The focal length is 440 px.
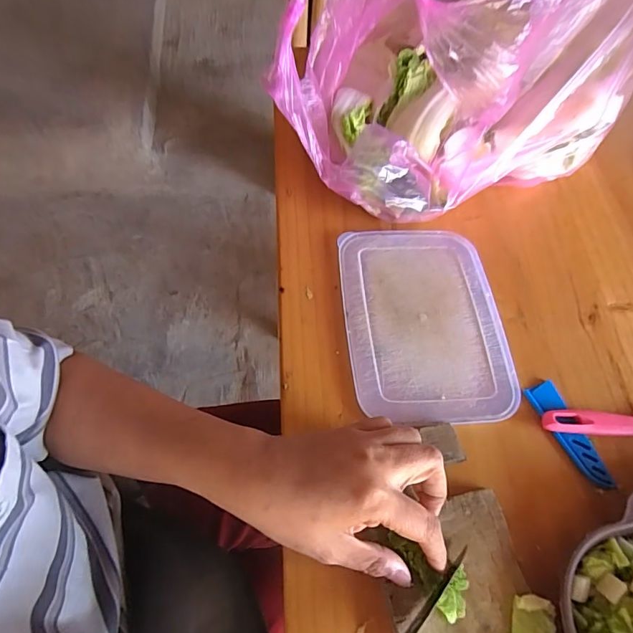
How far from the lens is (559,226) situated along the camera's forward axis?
0.47m

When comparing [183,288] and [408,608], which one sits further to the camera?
[183,288]

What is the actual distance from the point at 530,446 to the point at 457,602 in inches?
5.25

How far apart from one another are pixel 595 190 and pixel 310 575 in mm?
491

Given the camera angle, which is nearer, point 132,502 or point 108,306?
point 132,502

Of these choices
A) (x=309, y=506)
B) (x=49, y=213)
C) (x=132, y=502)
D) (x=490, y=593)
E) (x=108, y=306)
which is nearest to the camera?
(x=309, y=506)

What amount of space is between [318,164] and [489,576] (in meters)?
0.35

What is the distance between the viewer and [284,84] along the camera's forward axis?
0.38m

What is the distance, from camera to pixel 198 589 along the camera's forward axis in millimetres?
365

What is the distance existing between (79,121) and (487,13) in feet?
4.96

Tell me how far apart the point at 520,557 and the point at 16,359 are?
1.228 ft

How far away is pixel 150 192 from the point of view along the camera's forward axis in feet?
4.78

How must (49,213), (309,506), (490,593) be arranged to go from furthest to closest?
(49,213)
(490,593)
(309,506)

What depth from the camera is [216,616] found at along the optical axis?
36.0 cm

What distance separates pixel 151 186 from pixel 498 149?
129.2cm

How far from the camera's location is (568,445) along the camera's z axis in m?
0.35

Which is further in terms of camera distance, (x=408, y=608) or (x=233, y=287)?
(x=233, y=287)

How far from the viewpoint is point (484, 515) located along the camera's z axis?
12.01 inches

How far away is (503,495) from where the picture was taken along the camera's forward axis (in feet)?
1.08

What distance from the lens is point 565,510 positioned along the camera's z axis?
0.33 meters

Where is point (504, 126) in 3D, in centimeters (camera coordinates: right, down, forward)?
(17.7, -17.9, 42.8)

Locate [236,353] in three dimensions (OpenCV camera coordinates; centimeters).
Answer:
(-22.3, 10.3, 120.1)

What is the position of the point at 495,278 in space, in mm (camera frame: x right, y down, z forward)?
(171, -36, 430)
